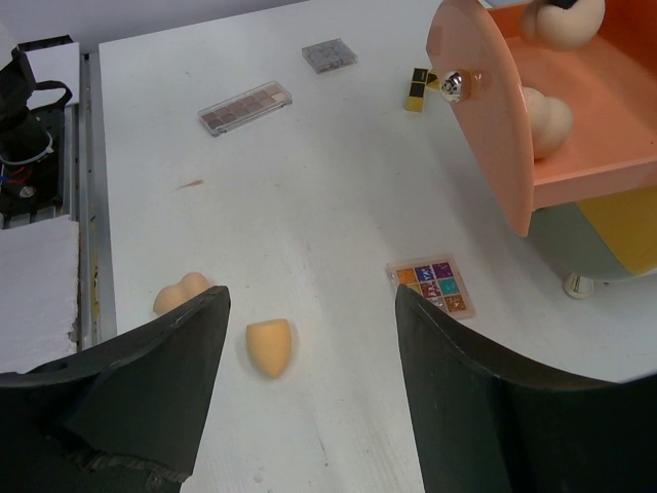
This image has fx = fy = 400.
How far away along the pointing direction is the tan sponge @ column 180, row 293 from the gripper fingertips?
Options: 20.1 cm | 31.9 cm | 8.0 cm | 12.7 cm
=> 12.7 cm
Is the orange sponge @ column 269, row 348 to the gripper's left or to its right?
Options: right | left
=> left
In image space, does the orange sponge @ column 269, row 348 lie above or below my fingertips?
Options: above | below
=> below
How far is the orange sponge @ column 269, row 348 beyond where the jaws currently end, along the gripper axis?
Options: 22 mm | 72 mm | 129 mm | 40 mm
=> 72 mm
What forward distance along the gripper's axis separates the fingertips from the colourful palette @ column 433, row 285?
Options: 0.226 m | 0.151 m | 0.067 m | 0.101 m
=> 0.151 m
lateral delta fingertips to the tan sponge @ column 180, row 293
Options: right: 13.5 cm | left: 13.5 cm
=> left: 13.5 cm
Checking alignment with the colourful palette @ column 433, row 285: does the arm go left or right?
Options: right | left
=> right
